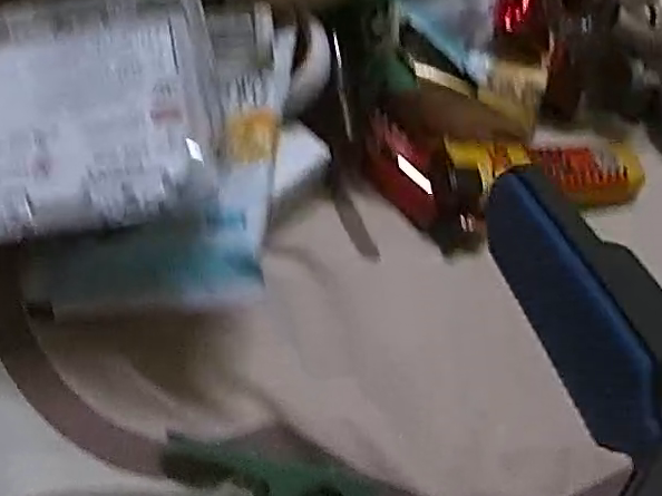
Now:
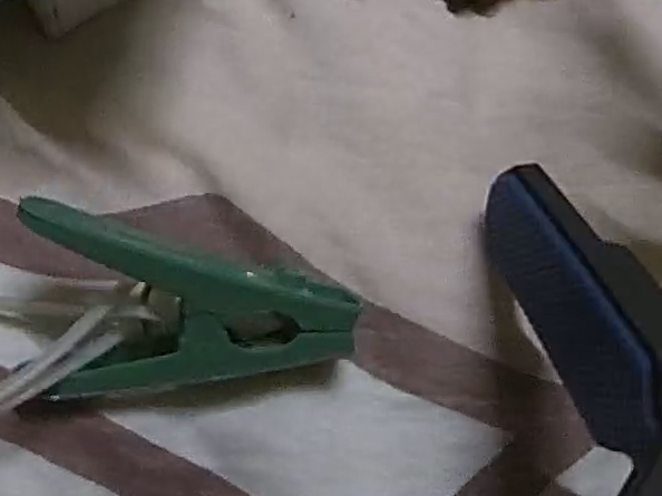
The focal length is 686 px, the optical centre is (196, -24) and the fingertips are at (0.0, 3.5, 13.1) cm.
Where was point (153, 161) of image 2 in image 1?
[236, 401]
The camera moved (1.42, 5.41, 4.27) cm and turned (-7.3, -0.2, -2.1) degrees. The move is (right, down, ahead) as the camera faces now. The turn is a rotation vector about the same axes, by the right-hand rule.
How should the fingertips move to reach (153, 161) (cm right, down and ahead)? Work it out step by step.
Match in image 1: (236, 401)
Lens distortion: too large to triangulate
Depth ≈ 11.6 cm
Right of the camera = (x - centre x) * depth / focal length = (153 - 196) * 11.6 / 686 = -0.7 cm
Down from the camera = (y - centre y) * depth / focal length = (161 - (-24)) * 11.6 / 686 = 3.1 cm
From the fingertips = (right, down, depth) - fingertips = (-0.7, 3.1, 11.6) - (0.0, 3.5, 13.1) = (-0.7, -0.4, -1.5) cm
Would closing now pinch that exact spot? yes
